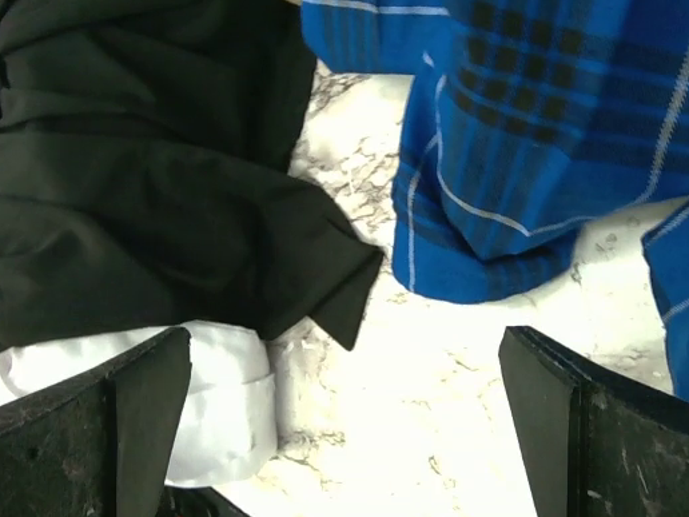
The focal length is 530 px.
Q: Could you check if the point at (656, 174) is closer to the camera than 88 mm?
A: No
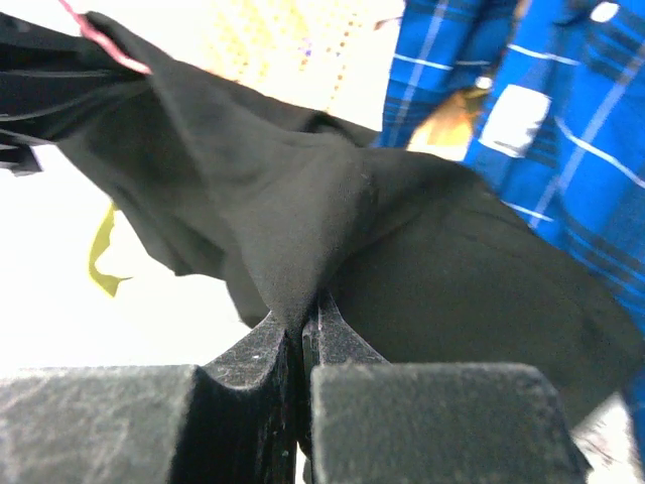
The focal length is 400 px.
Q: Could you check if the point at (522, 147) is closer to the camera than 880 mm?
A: Yes
